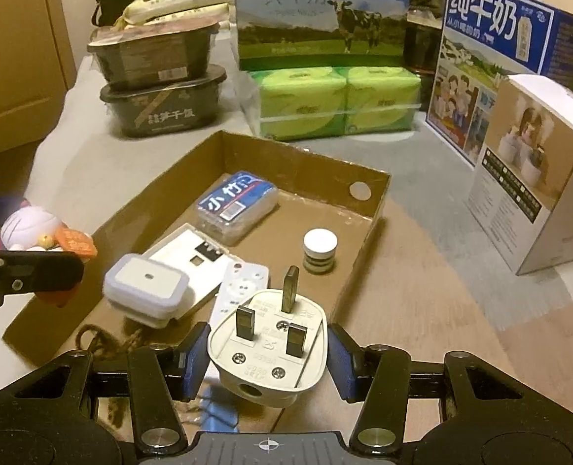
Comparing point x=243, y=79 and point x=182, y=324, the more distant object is point x=243, y=79.
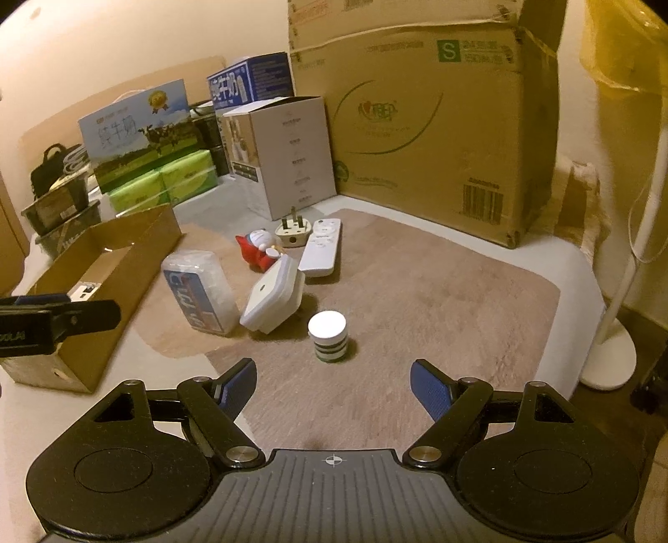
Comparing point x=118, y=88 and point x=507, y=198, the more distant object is point x=118, y=88.
